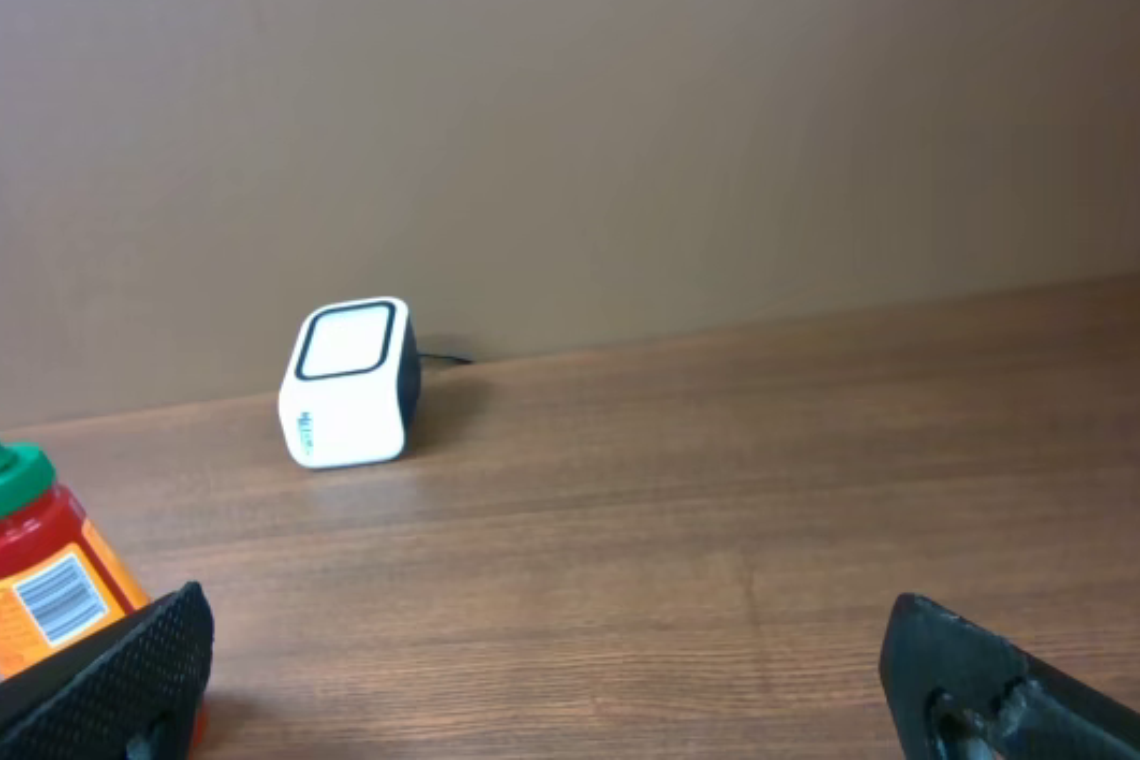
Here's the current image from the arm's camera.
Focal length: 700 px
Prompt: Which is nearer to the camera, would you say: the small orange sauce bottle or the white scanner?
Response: the small orange sauce bottle

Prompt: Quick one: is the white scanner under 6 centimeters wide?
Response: no

